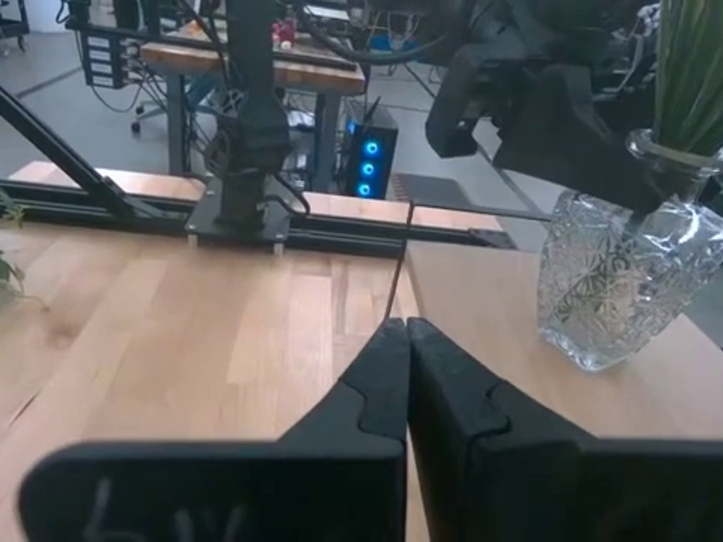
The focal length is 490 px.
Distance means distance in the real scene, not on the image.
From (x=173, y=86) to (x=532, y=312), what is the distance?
1.771m

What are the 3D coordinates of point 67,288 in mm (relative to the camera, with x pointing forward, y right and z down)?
(499, -305, 18)

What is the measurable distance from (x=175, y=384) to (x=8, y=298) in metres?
0.210

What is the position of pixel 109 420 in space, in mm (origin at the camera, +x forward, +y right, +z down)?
(373, -194, 115)

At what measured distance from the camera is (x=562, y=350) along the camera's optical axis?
0.942 ft

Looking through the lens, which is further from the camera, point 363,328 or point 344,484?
point 363,328

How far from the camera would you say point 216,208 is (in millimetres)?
642

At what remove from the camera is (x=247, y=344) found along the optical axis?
0.470 metres

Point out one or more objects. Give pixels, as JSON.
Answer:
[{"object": "clear glass vase", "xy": [616, 279]}]

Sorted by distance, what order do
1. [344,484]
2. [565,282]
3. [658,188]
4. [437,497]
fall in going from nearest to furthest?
[344,484], [437,497], [658,188], [565,282]

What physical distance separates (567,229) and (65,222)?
590 millimetres

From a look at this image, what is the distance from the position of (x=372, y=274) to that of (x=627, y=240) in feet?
1.283

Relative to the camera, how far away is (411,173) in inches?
127.20

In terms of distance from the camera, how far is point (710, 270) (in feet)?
0.803

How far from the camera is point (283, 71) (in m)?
1.691

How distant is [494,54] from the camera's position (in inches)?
8.96

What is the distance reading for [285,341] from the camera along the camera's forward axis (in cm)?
48.2

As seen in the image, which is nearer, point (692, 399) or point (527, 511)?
point (527, 511)
